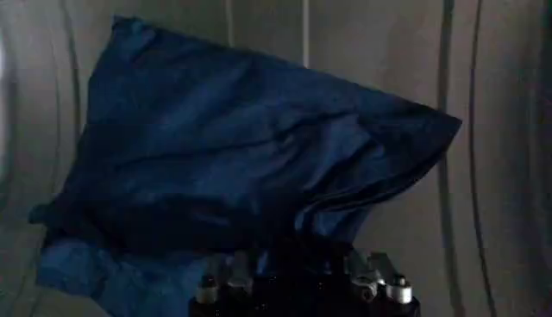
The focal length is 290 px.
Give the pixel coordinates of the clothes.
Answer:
[234,155]

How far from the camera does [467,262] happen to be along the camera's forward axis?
0.250 metres

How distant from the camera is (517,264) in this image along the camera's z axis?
0.802ft

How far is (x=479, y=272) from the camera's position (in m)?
0.248

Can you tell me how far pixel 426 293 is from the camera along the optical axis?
0.250 meters
